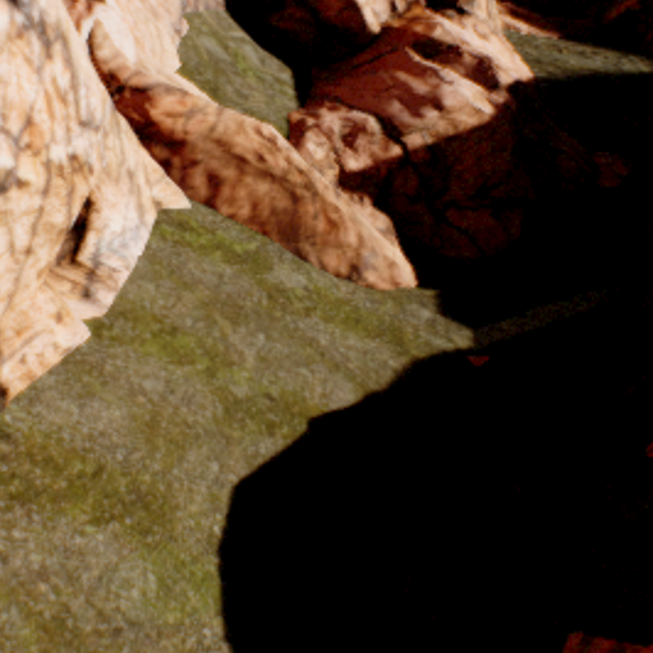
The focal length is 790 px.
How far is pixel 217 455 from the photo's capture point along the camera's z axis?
11328mm

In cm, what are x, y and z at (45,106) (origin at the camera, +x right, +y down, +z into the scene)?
(-326, -256, 860)

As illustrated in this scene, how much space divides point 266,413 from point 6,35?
690 cm

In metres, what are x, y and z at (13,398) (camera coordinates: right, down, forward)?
(-4.08, 0.87, 10.14)

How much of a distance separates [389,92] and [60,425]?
14339 millimetres

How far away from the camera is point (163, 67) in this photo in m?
17.3

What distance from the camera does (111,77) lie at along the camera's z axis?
593 inches

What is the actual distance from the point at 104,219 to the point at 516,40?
29.4 metres

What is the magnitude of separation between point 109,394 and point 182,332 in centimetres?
197

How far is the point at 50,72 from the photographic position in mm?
8625

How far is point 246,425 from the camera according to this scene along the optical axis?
39.5 feet

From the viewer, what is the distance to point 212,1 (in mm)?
22557

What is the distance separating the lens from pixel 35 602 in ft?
28.4

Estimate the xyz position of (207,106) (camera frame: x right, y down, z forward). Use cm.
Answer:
(-256, -470, 1596)

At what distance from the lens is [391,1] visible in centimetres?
2453

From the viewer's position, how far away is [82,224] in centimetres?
1175

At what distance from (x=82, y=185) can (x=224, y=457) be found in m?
4.31

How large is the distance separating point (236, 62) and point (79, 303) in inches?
473
